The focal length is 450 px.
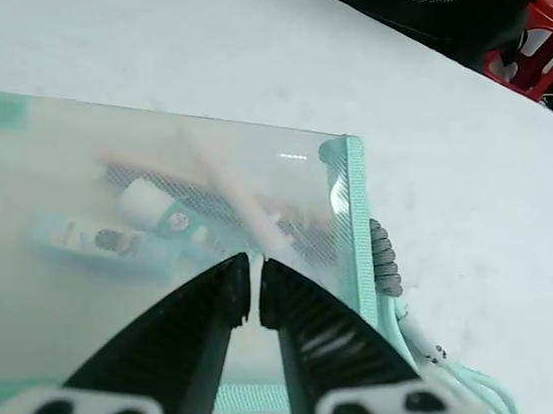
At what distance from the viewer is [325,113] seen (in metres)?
0.32

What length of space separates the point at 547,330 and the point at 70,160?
0.29m

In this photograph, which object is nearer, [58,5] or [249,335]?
[249,335]

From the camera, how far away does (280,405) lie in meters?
0.20

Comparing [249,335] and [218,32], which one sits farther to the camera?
[218,32]

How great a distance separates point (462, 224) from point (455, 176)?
0.04 m

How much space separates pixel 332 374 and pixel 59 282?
154 millimetres

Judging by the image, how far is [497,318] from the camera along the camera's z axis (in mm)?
263

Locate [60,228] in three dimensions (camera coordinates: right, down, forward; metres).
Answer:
(-0.101, 0.010, 0.213)

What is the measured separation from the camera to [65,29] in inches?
11.02

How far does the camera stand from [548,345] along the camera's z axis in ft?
0.86

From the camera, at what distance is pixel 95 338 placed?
192 millimetres

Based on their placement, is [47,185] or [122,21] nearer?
[47,185]

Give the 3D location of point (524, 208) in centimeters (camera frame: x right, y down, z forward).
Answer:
(17.8, 0.1, 32.5)

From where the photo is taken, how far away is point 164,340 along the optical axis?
0.10 meters

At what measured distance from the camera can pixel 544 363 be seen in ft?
0.84

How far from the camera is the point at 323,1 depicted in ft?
1.30

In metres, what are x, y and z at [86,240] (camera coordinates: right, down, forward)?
(-0.089, 0.016, 0.213)

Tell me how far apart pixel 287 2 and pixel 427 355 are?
29.3cm

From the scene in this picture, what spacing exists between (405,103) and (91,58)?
8.92 inches

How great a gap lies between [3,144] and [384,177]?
0.720ft
